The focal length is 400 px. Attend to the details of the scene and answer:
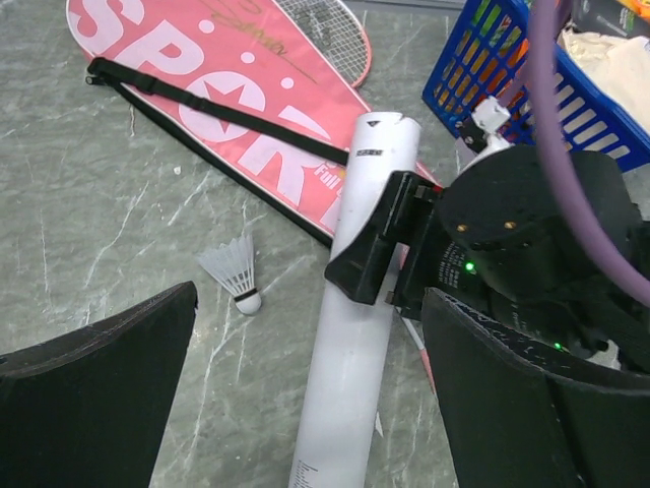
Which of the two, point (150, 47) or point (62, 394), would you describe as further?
point (150, 47)

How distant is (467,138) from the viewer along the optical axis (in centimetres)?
29.6

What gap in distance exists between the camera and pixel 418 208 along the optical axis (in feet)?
0.92

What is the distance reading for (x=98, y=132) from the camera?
45.3 cm

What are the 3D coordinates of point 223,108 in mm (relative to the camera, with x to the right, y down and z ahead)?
(-118, -163, 468)

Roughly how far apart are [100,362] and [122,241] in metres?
0.38

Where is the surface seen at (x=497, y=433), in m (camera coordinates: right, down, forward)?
(0.037, 0.040, 0.084)

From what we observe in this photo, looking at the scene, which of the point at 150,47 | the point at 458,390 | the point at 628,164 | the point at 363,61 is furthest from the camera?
the point at 363,61

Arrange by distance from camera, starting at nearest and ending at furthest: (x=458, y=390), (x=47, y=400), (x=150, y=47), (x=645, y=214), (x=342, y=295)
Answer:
(x=47, y=400) → (x=458, y=390) → (x=342, y=295) → (x=150, y=47) → (x=645, y=214)

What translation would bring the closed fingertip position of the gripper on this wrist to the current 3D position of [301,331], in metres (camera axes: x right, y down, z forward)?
(-0.019, 0.076, 0.286)

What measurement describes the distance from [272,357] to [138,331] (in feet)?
1.08

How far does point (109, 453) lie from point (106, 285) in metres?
0.36

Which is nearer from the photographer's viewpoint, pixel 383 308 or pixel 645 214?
pixel 383 308

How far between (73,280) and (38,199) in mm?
97

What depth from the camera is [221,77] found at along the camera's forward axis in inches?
19.14

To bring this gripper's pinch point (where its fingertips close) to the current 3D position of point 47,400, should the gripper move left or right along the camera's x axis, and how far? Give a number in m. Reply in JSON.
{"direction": "left", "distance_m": 0.043}

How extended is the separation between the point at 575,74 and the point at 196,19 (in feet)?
1.45

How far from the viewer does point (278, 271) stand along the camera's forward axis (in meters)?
0.45

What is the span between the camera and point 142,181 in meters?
0.45

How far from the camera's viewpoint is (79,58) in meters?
0.48

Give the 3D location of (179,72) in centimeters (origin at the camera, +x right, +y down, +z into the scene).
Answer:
(-17.4, -20.9, 47.6)

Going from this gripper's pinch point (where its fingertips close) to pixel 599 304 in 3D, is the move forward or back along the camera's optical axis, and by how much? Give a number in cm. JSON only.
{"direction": "forward", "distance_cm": 2.9}

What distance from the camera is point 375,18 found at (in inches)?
24.62

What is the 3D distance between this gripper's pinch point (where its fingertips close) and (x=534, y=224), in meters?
0.09

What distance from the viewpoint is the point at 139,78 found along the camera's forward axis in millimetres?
457

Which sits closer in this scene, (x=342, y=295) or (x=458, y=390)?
(x=458, y=390)

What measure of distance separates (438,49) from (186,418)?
634mm
